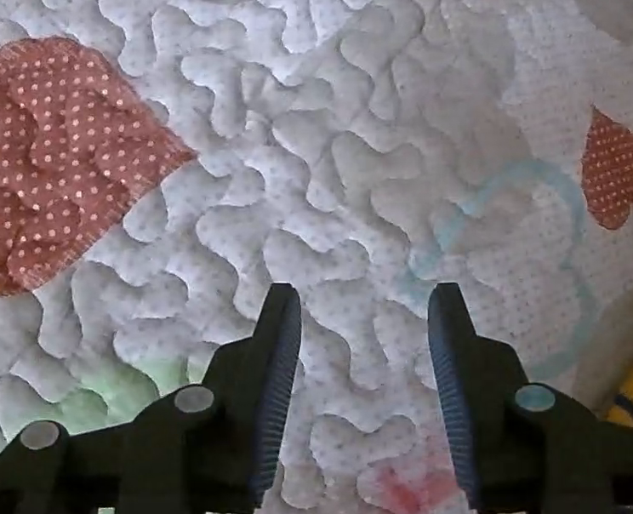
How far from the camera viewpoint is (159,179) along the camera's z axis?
0.547 feet

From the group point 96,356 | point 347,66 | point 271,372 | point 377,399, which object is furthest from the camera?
point 347,66

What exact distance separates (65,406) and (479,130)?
0.188 meters

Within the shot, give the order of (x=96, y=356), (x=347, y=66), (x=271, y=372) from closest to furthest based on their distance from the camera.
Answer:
(x=271, y=372), (x=96, y=356), (x=347, y=66)

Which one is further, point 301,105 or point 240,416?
point 301,105

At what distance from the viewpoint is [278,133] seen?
0.601 feet

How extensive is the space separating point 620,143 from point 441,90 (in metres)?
0.106

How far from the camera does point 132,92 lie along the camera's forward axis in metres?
0.169

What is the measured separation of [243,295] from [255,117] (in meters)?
0.064

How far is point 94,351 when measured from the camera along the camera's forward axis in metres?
0.151

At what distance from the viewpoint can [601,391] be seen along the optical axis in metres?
0.198

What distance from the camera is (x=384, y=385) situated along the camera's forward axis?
0.574ft

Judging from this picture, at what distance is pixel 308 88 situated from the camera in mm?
190

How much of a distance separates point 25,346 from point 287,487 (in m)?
0.092

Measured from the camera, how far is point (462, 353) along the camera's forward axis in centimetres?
9.5

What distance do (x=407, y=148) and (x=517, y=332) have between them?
0.277ft

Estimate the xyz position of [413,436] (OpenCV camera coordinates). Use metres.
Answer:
(0.032, 0.063, 0.173)

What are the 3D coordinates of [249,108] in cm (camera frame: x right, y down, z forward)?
(-2.4, -5.2, 18.1)

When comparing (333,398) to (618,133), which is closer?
(333,398)

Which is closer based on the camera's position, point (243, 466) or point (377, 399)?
point (243, 466)

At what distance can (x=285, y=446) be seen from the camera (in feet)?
0.528

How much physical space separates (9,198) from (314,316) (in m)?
0.109

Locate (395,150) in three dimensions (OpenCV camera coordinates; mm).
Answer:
(30, -40, 195)
